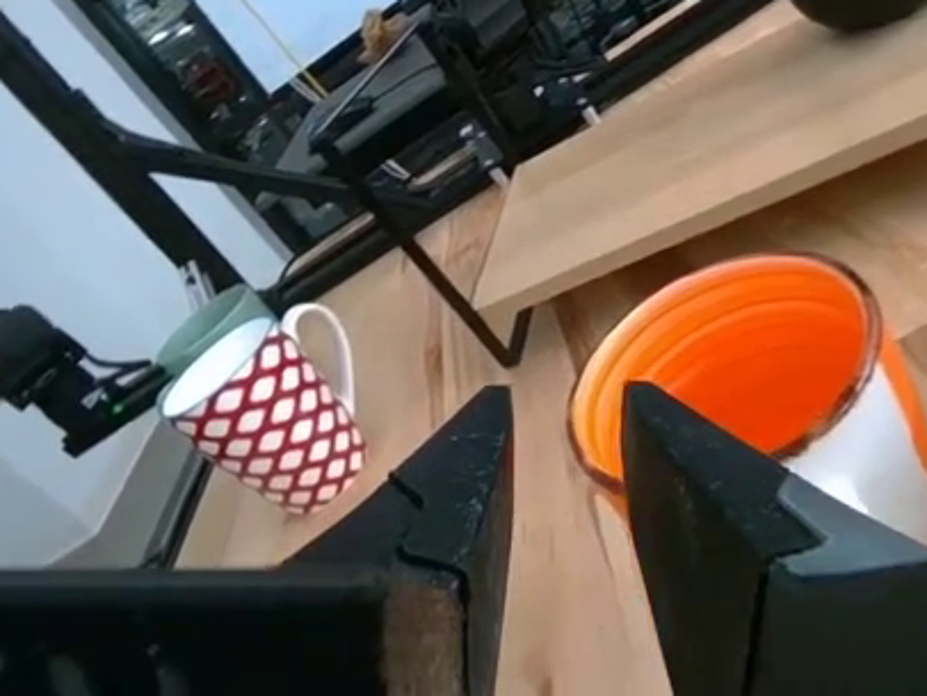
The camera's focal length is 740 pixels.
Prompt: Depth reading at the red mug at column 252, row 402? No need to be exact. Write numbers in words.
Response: Four hundred fourteen millimetres

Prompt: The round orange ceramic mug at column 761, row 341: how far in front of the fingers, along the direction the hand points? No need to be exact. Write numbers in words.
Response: One hundred fourteen millimetres

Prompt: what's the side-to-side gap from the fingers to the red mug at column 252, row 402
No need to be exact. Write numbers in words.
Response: Left one hundred forty-nine millimetres

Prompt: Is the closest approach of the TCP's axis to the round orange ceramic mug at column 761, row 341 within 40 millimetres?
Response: No

